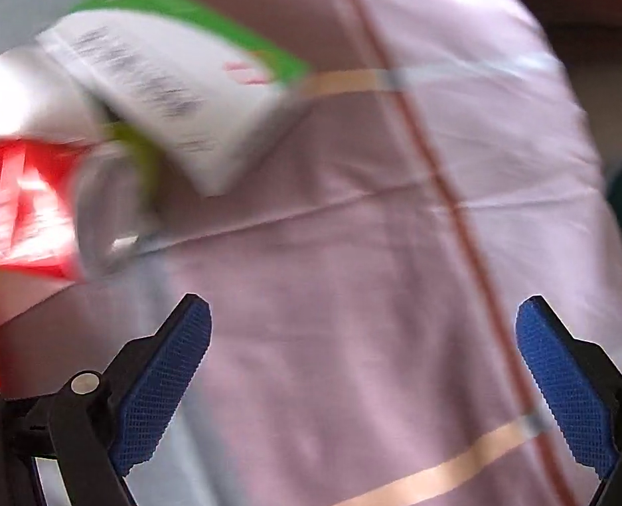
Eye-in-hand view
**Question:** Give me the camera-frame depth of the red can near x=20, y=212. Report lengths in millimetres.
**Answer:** 126 millimetres.

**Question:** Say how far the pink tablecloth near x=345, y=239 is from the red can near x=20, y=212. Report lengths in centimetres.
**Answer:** 14.3 centimetres

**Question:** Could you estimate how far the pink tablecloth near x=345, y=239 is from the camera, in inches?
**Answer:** Maybe 7.5 inches.

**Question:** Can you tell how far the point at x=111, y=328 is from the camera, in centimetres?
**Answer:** That's 17.0 centimetres.

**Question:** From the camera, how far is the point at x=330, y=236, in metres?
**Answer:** Close to 0.191 metres.

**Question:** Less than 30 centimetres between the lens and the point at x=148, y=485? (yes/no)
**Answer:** Yes.

